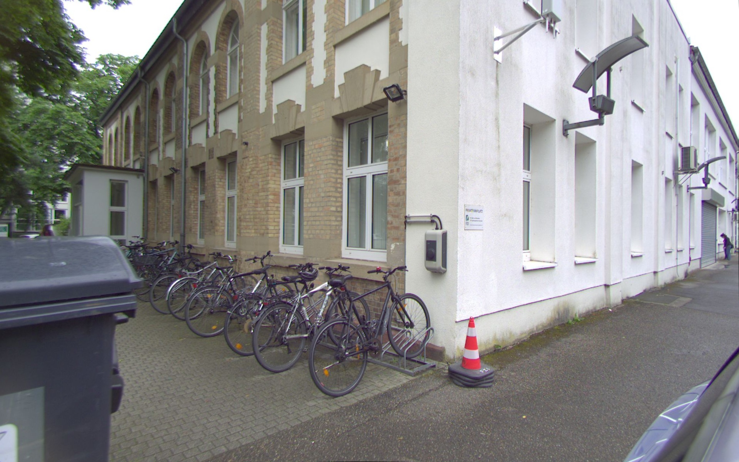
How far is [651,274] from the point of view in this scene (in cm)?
1051

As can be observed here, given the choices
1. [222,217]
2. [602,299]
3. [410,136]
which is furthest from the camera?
[222,217]

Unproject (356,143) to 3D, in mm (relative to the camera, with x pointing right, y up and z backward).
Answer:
(-148, 1397, -6696)

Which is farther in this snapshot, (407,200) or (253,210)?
(253,210)

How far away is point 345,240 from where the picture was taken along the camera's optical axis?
6.46 m

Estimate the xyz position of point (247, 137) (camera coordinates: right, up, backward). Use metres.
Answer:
(-2.57, 1.89, -8.41)

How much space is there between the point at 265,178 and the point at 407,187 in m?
4.09

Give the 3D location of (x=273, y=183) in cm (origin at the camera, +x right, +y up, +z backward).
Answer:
(-189, 85, -790)

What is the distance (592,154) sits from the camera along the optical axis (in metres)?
7.63

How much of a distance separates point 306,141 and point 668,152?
11757mm

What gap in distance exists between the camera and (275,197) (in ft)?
26.1

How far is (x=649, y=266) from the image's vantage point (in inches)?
407

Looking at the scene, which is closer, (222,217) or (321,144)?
(321,144)

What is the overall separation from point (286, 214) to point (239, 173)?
179cm

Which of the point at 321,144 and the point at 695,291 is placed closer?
the point at 321,144

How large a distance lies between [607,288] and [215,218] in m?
9.26

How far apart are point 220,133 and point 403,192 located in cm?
635

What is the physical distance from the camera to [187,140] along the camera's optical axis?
38.7 ft

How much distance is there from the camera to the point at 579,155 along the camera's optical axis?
7763mm

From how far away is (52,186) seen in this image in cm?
2854

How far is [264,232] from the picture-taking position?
8.01m

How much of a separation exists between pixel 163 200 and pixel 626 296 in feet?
47.3

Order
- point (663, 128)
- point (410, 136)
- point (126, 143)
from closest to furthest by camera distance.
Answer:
point (410, 136), point (663, 128), point (126, 143)
